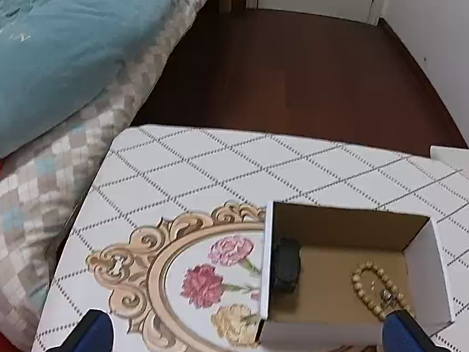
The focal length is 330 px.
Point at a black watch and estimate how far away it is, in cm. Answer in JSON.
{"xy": [288, 267], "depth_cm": 28.2}
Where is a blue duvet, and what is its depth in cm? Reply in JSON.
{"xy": [1, 65], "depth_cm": 31.3}
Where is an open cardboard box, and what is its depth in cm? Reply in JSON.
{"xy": [429, 280], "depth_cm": 29.1}
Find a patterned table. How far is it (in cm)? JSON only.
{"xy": [200, 184], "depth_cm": 40.4}
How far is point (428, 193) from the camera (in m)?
0.417
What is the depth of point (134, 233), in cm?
35.7
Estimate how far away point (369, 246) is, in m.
0.352
